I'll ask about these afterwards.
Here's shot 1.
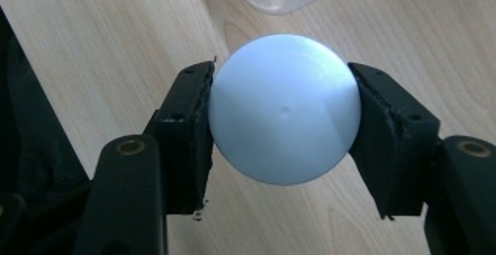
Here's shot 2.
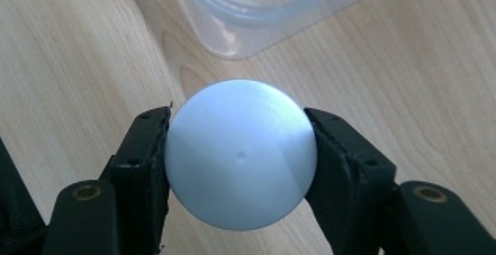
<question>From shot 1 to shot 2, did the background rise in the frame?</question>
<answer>no</answer>
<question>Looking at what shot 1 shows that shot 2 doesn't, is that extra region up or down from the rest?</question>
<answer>down</answer>
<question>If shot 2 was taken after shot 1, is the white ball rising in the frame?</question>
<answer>no</answer>
